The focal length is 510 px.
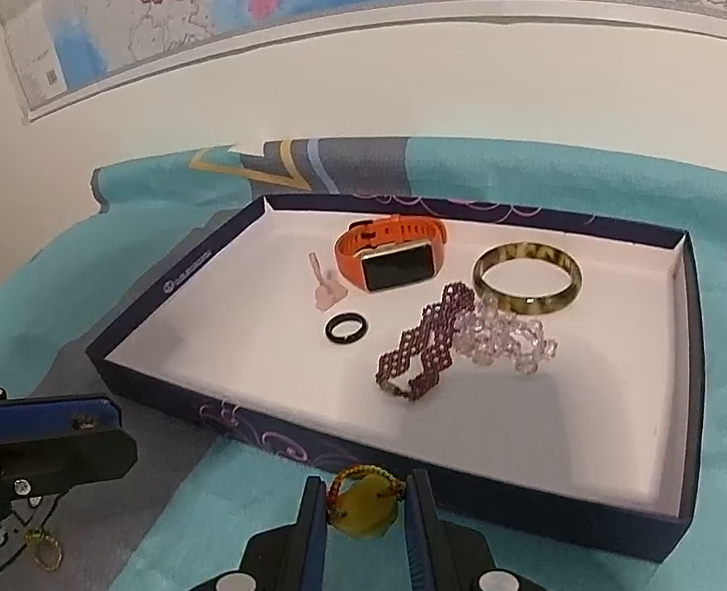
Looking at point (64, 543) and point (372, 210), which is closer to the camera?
point (64, 543)

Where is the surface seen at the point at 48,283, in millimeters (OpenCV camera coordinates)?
(-302, -21, 421)

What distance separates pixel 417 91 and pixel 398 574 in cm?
33.4

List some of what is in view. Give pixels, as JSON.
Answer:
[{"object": "red cord", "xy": [364, 512]}]

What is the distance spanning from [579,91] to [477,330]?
0.20 meters

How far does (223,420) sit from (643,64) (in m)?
0.33

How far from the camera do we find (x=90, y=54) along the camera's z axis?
0.50 metres

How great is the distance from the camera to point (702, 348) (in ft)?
0.57

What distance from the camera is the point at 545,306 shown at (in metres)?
0.25

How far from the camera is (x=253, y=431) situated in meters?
0.20

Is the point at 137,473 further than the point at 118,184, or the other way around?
the point at 118,184

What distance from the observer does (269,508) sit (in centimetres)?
18.9

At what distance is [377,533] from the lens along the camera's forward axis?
11.4 cm

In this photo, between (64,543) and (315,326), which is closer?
(64,543)

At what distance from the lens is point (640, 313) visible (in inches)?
9.39

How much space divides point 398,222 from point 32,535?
0.923ft

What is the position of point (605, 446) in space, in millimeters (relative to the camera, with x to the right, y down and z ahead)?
(99, 58, 181)

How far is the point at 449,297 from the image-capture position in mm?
254
